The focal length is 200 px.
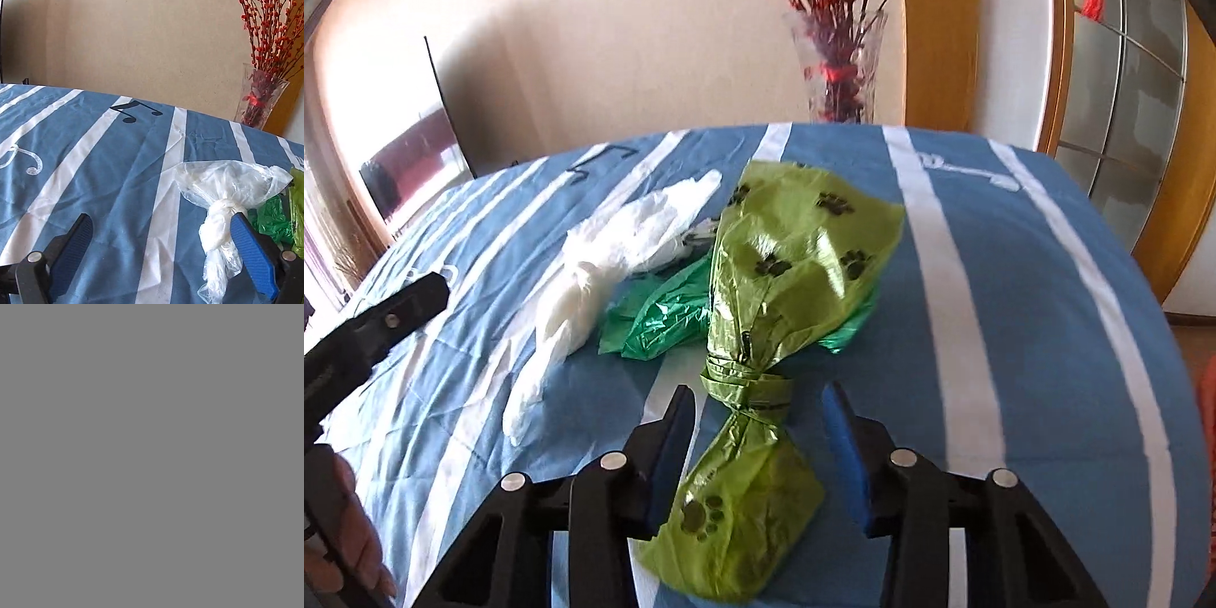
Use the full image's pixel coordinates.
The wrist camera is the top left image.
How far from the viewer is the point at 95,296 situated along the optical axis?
0.120m

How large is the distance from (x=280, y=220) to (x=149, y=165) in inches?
7.12

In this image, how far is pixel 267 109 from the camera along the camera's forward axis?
1.511ft

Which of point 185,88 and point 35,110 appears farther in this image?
point 185,88

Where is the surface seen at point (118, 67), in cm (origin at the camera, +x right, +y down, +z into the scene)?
(-14.4, -36.0, 78.2)

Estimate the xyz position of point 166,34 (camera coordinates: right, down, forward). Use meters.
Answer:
(0.051, -0.459, 0.673)

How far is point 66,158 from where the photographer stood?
9.82 inches

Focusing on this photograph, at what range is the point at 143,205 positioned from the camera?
0.208 metres

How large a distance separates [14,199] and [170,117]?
1.035ft

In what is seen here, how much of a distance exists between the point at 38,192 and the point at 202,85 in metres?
0.730

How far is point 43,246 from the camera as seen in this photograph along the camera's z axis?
0.480ft

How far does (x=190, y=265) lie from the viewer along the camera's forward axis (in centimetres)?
15.4

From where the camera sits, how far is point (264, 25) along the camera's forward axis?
1.080 ft

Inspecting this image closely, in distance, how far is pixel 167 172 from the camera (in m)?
0.257

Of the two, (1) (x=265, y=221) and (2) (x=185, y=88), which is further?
(2) (x=185, y=88)

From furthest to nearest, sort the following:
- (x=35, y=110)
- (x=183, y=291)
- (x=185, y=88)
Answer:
(x=185, y=88) > (x=35, y=110) > (x=183, y=291)

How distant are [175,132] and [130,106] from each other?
0.410ft
